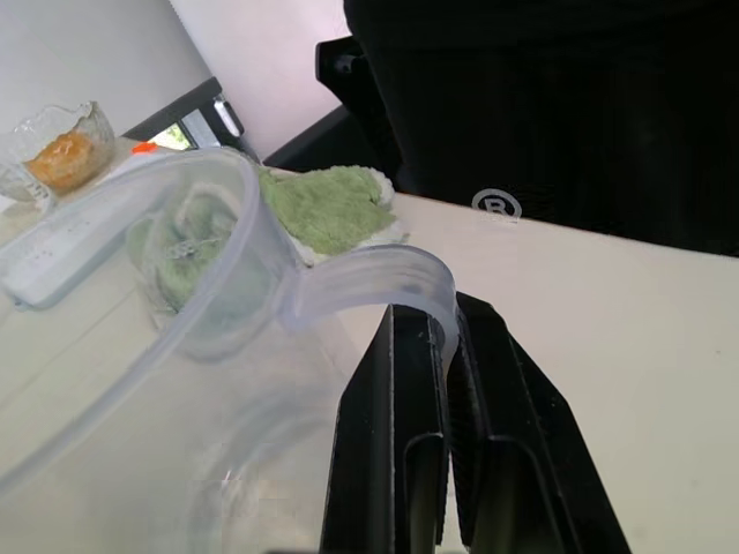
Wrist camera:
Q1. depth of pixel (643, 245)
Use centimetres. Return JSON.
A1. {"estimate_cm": 21.6}

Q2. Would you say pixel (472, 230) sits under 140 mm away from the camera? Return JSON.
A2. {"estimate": false}

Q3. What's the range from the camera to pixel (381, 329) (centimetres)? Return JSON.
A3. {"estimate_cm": 7.5}

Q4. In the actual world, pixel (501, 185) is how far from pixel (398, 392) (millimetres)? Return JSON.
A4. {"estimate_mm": 364}

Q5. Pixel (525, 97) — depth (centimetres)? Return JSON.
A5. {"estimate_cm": 32.8}

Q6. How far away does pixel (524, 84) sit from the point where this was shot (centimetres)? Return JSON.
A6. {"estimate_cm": 32.1}

